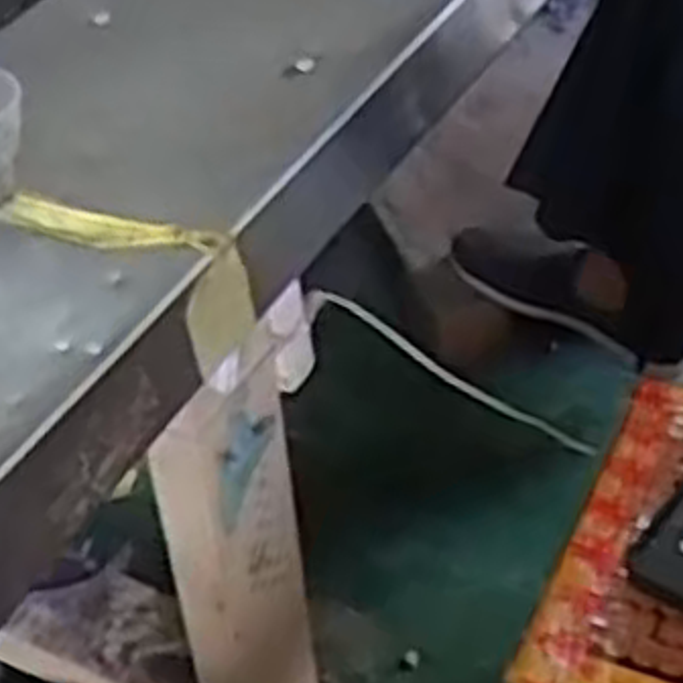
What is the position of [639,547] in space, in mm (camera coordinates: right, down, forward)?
(160, 110, 739)

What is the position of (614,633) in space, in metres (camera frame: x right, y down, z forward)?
(0.142, 0.151, 0.716)

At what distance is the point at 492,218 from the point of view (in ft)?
5.62

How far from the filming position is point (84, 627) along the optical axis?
1212mm

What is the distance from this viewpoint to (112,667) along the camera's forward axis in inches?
46.35

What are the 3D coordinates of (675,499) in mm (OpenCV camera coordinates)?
(188, 88, 771)

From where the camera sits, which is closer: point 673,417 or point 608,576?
point 608,576

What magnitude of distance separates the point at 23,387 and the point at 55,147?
0.17 m

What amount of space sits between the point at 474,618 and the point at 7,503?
895 mm

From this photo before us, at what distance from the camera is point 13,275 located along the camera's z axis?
22.78 inches

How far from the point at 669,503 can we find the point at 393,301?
82.8cm

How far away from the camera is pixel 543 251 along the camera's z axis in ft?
4.79

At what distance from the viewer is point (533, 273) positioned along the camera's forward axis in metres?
1.50

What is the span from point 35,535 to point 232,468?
0.40m

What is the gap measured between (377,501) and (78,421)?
868 mm

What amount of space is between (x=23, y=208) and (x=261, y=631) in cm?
49.5

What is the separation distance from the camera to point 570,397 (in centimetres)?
157.5

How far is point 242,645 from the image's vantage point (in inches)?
39.61

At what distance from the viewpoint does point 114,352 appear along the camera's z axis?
1.745 feet
